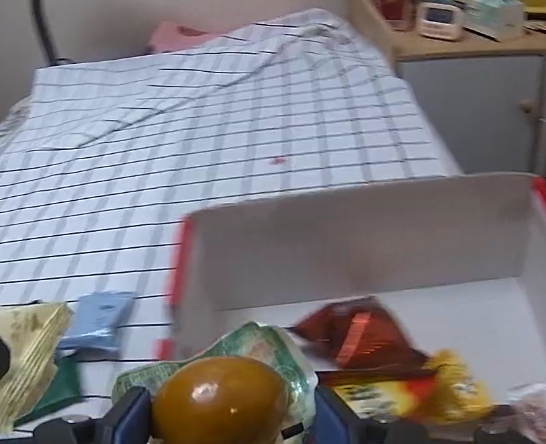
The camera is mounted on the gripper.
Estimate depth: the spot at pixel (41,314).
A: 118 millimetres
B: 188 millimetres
B: 188 millimetres
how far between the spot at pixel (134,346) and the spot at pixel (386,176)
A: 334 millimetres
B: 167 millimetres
A: 334 millimetres
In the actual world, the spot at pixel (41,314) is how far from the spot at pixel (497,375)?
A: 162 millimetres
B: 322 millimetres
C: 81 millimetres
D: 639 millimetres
B: 322 millimetres
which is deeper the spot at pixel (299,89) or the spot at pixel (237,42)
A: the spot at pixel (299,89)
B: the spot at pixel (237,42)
B: the spot at pixel (237,42)
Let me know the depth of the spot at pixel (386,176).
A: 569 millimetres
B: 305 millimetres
A: 569 millimetres
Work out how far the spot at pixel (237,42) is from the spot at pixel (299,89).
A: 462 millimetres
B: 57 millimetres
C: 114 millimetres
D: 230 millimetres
D: 230 millimetres
